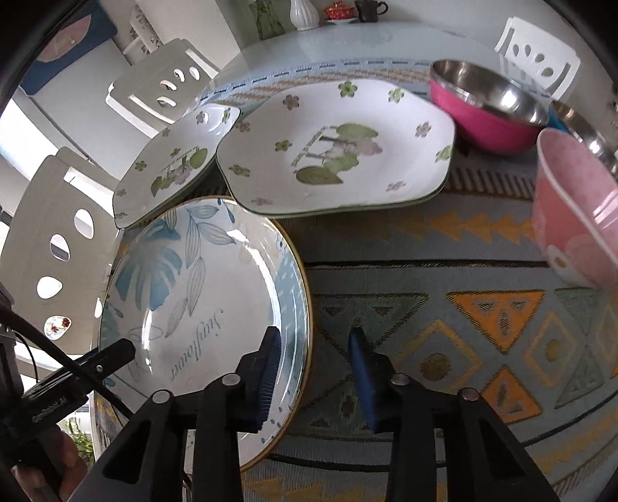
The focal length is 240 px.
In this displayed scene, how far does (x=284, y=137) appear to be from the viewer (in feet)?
0.66

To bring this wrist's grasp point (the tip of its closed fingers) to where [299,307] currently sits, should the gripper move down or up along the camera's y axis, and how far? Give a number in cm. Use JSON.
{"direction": "up", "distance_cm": 2.0}

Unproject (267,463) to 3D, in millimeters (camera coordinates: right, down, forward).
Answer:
(-29, 123, 117)

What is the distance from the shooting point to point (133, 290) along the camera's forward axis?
0.574 ft

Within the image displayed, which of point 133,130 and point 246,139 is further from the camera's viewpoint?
point 133,130

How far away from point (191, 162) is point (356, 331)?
0.26 metres

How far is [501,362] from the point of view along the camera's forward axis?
107mm

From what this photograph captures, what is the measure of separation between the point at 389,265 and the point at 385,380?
0.274ft

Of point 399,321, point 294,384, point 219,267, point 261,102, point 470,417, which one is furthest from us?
point 261,102

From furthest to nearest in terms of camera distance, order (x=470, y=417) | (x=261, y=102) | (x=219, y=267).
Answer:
(x=261, y=102)
(x=219, y=267)
(x=470, y=417)

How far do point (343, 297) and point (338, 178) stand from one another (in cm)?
9.1

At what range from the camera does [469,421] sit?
0.05 m

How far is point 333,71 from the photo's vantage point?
0.873 feet

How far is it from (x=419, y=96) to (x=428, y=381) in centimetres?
29.8

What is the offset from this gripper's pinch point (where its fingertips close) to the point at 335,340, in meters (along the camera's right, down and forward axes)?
(0.013, 0.003, 0.009)

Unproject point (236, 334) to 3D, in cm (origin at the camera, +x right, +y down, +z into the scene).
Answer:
(-4.9, 3.9, 14.6)

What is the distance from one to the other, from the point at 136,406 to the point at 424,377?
0.702 feet

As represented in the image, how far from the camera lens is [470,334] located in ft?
0.39

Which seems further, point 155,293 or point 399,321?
point 155,293

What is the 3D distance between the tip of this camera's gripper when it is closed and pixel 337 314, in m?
0.02

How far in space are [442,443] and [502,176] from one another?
0.22m

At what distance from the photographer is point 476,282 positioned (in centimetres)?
12.9

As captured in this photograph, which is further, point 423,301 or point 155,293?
point 155,293

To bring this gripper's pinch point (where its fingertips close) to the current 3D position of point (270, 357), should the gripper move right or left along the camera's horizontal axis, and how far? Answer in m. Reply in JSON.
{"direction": "left", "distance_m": 0.019}

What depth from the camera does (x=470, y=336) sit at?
0.391ft

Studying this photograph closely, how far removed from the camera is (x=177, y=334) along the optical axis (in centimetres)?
15.6

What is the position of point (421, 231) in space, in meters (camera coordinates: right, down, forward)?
(0.075, -0.029, 0.149)
